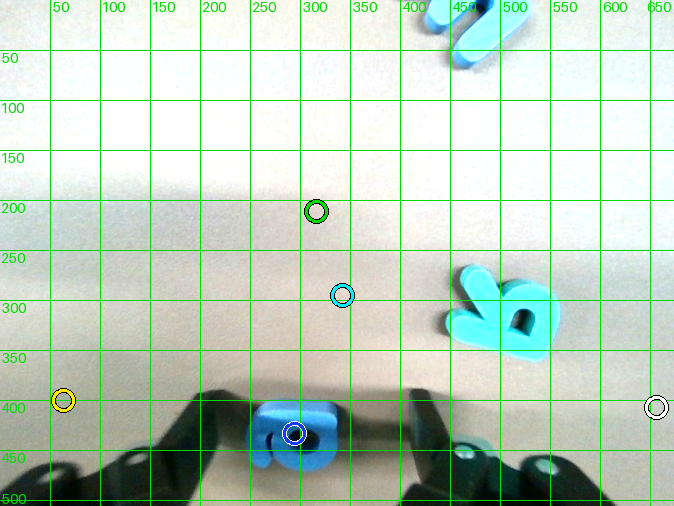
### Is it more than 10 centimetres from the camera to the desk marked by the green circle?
yep

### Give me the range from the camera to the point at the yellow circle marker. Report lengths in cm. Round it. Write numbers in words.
sixteen centimetres

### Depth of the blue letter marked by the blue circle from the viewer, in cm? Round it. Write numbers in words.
fifteen centimetres

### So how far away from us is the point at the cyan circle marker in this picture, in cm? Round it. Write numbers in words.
fourteen centimetres

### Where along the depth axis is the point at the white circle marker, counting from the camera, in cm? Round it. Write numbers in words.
fourteen centimetres

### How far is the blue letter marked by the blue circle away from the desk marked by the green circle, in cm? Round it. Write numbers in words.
eight centimetres

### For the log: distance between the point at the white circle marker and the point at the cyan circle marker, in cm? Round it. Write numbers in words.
twelve centimetres

